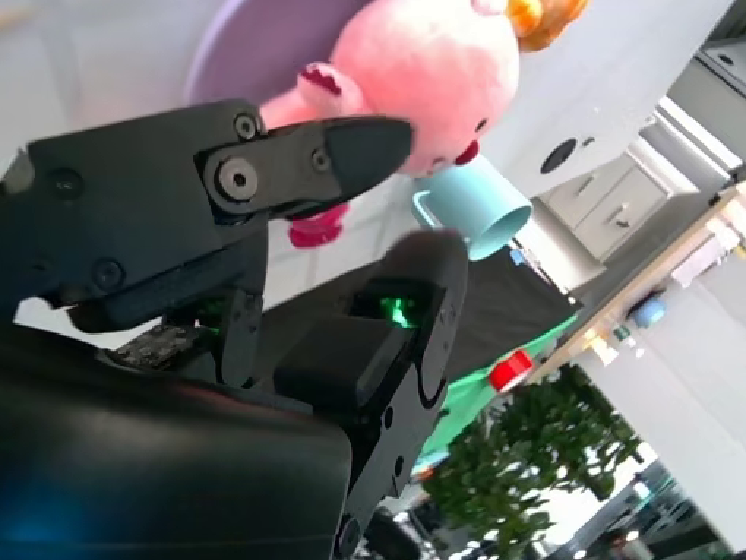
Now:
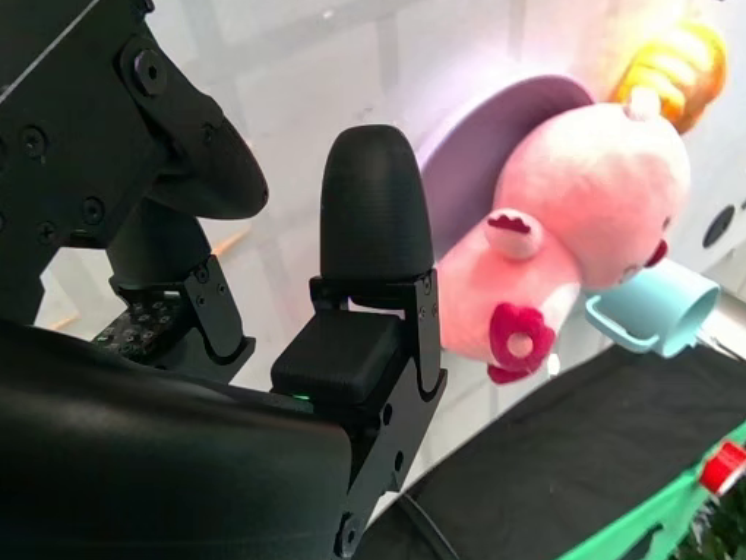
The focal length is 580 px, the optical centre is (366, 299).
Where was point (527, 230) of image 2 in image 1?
[337, 91]
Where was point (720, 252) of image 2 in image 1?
[555, 181]
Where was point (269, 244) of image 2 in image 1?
[59, 36]
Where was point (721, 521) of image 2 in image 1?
[510, 419]
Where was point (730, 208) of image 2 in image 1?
[572, 141]
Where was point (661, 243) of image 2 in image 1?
[473, 143]
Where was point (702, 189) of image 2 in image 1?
[550, 115]
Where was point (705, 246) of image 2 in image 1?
[542, 172]
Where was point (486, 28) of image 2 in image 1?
out of view
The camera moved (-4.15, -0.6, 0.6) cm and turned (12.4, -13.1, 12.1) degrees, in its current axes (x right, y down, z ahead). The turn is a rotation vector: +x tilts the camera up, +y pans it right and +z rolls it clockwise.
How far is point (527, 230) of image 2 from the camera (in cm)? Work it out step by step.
Same point in image 1: (337, 91)
Lens distortion: small
With the camera's turn undone = (337, 91) rotated by (-12.4, 13.1, -12.1) degrees = (440, 219)
Disparity in x = 440 − 527 = -87 px
Pixels from centre = 440 − 366 = 74 px
Depth = (focal length × move right − pixels from centre × move ahead) / disparity = (580 × (-4.15) − 74 × 0.6) / (-87) = (-2407 − 44.4) / (-87) = -2451.4 / (-87) = 28.2 cm
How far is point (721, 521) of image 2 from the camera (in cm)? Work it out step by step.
Same point in image 1: (510, 419)
Lens distortion: small
With the camera's turn undone = (510, 419) rotated by (-12.4, 13.1, -12.1) degrees = (720, 522)
Disparity in x = 720 − 721 = -1 px, too small to triangulate
Depth by eye ≈ 342.5 cm
